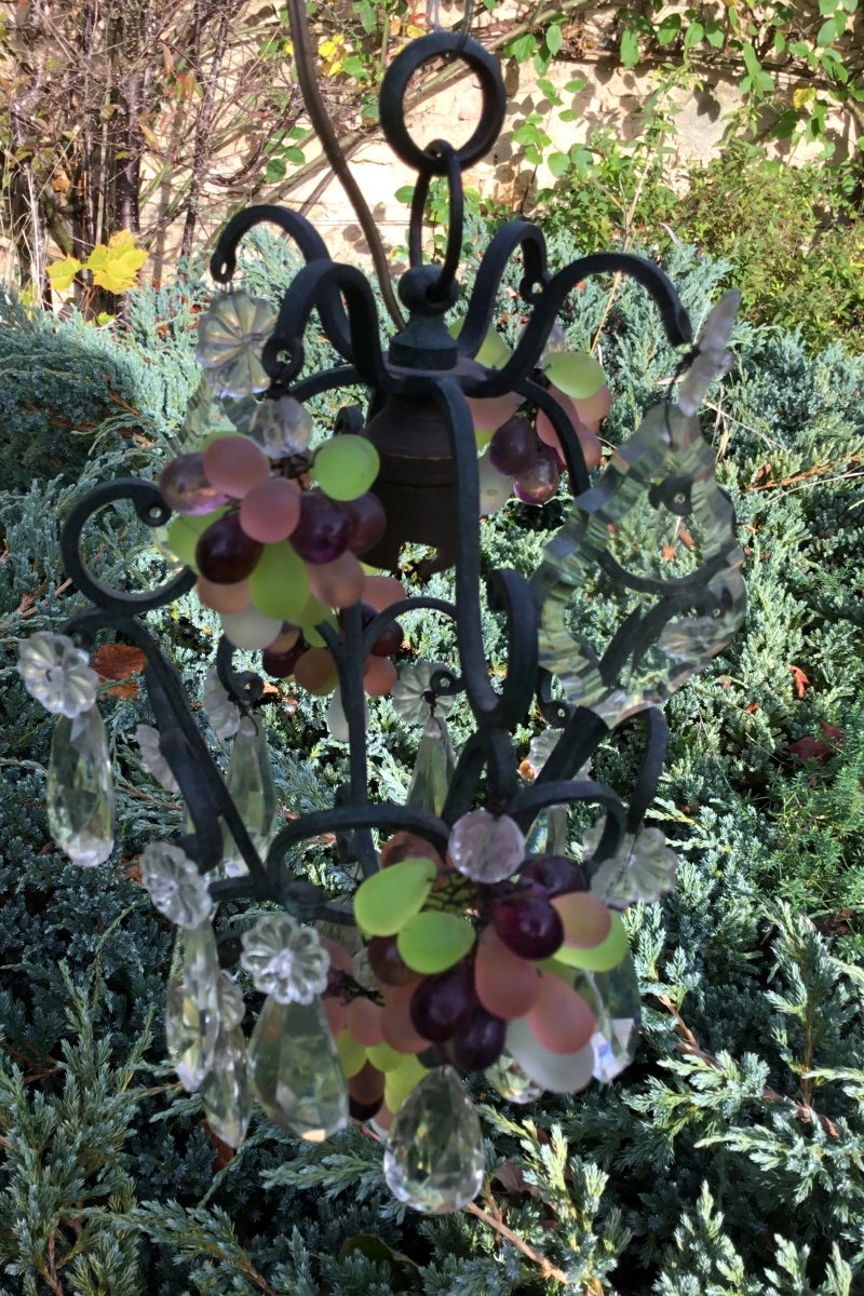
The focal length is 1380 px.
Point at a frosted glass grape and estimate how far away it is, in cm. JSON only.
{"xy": [548, 1062], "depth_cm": 44.7}
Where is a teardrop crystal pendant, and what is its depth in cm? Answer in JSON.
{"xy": [193, 1004], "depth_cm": 49.4}
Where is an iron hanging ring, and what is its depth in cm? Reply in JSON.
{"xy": [450, 218], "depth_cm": 51.6}
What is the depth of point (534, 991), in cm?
44.0
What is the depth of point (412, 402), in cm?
55.5
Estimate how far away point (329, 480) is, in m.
0.46
